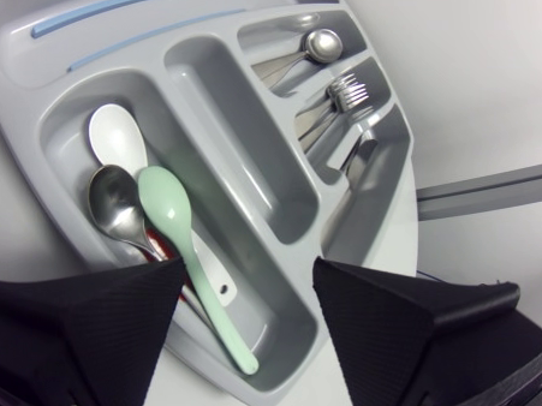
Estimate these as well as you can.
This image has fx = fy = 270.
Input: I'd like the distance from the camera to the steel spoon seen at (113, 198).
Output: 11.0 centimeters
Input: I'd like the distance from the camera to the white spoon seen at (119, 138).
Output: 11.8 centimeters
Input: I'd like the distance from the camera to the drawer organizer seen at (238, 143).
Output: 16.5 centimeters
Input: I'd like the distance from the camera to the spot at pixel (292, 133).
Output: 15.6 centimeters
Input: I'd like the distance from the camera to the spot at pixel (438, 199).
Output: 47.9 centimeters
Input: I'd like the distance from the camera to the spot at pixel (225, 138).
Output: 16.2 centimeters
